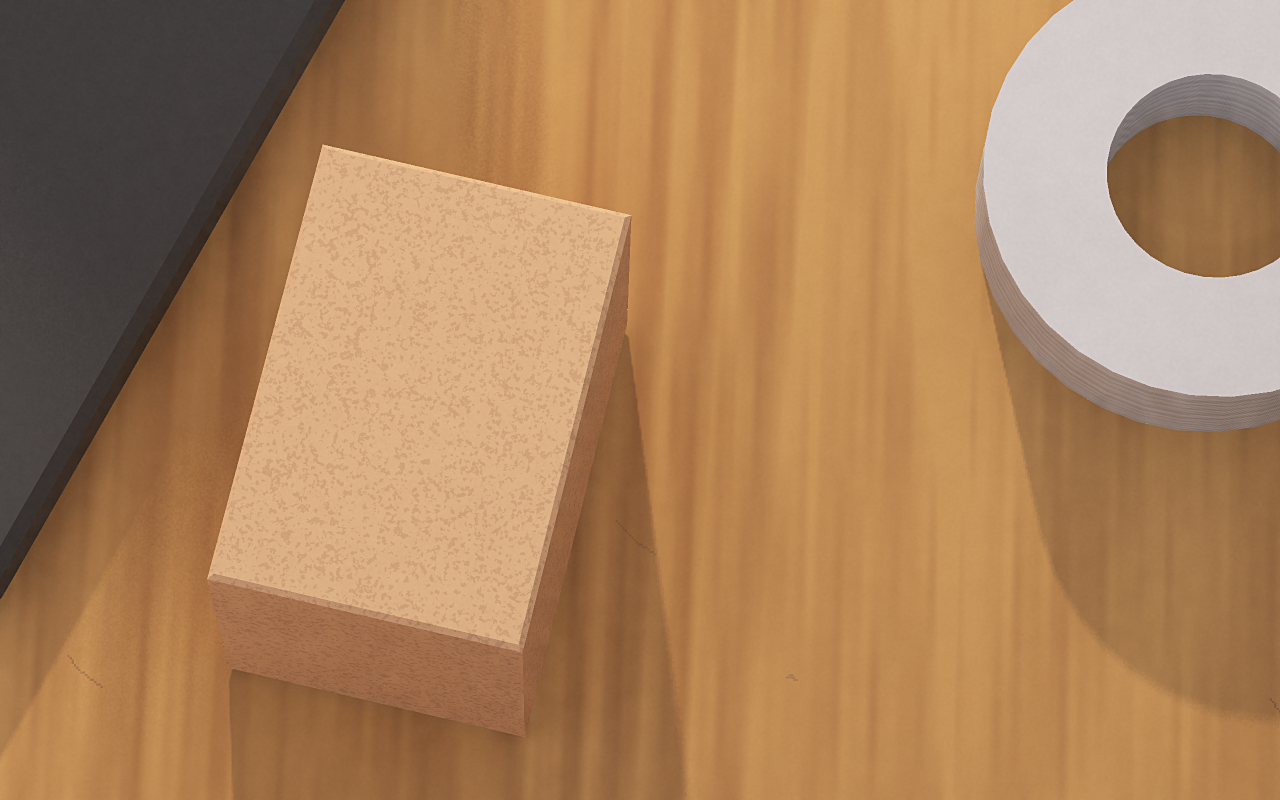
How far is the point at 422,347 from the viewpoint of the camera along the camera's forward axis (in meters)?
0.81

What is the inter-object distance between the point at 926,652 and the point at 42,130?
15.4 centimetres

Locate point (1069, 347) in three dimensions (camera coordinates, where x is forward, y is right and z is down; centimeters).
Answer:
(84.8, 6.4, -0.8)

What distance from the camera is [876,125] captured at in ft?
2.87

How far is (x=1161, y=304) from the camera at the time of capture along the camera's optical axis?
2.783 feet

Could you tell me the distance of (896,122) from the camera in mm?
876

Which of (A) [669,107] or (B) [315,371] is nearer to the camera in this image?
(B) [315,371]

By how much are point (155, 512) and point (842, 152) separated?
0.12 meters

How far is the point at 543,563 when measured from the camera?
800 millimetres

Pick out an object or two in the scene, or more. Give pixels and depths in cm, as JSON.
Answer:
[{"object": "box", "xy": [422, 440], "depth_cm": 80.4}]

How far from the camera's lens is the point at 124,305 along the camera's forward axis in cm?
85.3

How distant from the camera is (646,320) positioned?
0.87m

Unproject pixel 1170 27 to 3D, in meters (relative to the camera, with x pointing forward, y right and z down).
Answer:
(0.860, 0.080, -0.056)

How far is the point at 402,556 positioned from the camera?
79.9cm

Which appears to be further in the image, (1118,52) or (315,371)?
(1118,52)

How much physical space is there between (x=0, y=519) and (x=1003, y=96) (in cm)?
16.2

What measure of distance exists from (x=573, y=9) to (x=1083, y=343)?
0.321ft

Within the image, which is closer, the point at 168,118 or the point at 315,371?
the point at 315,371
